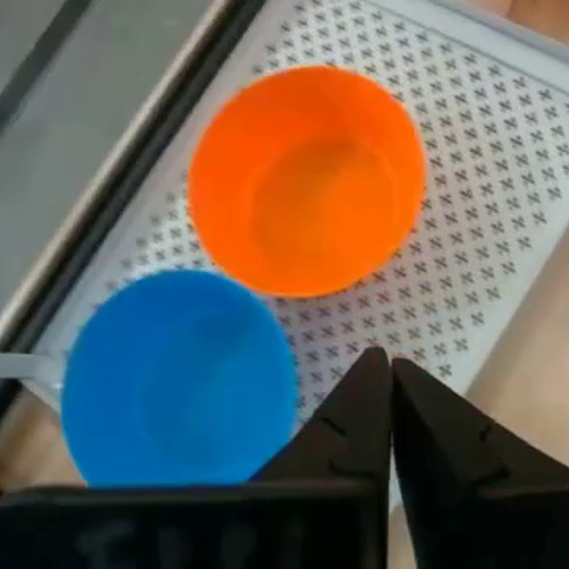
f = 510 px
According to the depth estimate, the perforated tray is 28 cm from the camera.
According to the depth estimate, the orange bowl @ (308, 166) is 30 cm from the camera.
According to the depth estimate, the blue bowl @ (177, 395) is 29 cm from the camera.
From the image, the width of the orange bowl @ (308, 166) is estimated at 12 cm.
